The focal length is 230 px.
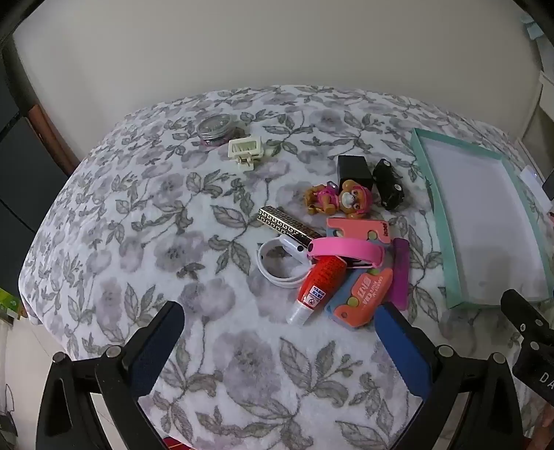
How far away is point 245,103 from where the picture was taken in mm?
461

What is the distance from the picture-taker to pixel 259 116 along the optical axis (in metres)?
0.412

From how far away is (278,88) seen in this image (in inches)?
19.20

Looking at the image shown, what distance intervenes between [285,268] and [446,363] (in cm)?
18.4

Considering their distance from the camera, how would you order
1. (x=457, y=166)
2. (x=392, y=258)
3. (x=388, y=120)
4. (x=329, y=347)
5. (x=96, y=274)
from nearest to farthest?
1. (x=329, y=347)
2. (x=392, y=258)
3. (x=96, y=274)
4. (x=457, y=166)
5. (x=388, y=120)

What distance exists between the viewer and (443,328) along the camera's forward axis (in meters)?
0.163

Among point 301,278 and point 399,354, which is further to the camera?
point 301,278

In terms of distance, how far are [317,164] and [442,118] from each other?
1.150 feet

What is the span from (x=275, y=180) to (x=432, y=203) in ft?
0.700

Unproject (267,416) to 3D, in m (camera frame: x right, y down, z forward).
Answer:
(-0.009, 0.169, 0.146)

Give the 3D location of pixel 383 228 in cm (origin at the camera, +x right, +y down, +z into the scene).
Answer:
(11.0, 0.2, 21.4)

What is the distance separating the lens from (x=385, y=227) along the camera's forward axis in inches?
8.49

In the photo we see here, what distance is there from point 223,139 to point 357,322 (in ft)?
1.129

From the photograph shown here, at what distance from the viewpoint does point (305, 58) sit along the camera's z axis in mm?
470

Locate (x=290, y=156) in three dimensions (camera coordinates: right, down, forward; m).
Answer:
(0.020, -0.103, 0.326)

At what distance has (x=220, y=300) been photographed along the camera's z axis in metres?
0.217

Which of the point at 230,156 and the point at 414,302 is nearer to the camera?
the point at 414,302

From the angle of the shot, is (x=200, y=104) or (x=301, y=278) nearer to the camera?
(x=301, y=278)

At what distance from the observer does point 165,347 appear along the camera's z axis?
78 mm

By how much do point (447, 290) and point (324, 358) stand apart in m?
0.150

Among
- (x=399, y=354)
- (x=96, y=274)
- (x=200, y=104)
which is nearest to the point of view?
(x=399, y=354)

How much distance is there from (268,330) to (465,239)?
0.854ft

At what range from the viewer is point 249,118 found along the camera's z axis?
0.413m
